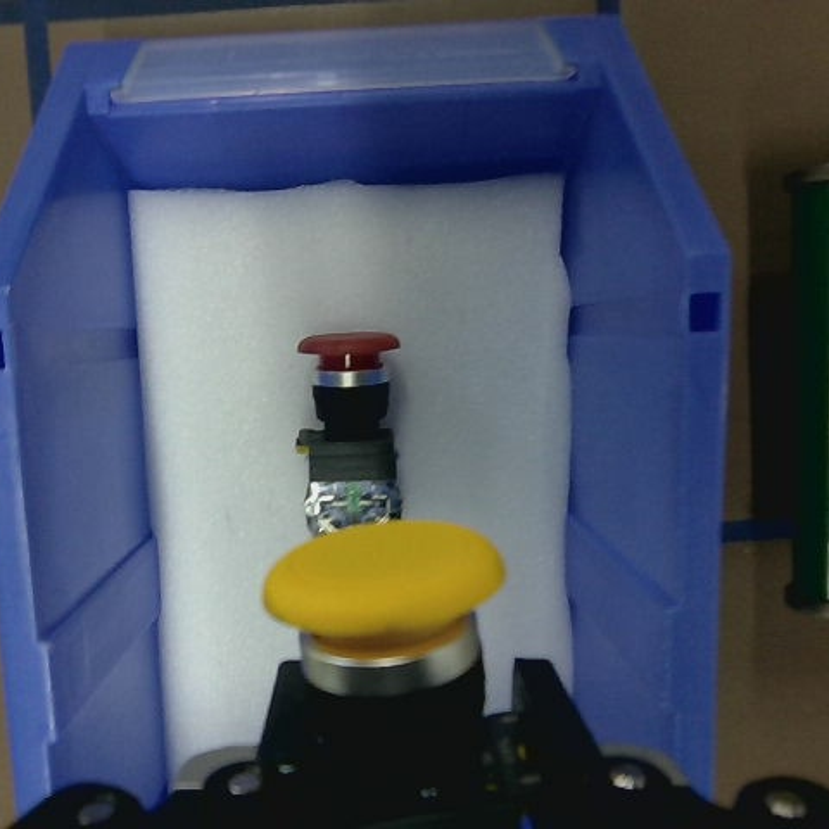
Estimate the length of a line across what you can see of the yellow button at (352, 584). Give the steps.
Actual span ≈ 4.0 cm
Endpoints: (265, 593), (503, 571)
Span in pixels = √((503 − 265)² + (593 − 571)²) = 239 px
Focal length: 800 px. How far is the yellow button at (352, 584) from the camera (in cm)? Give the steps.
Distance from the camera = focal length × actual span / span in pixels = 800 × 4.0 / 239 = 13.4 cm
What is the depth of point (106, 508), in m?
0.287
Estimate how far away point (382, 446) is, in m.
0.300
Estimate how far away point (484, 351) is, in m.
0.327
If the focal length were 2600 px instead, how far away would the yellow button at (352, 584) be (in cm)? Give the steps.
Distance from the camera = focal length × actual span / span in pixels = 2600 × 4.0 / 239 = 43.5 cm
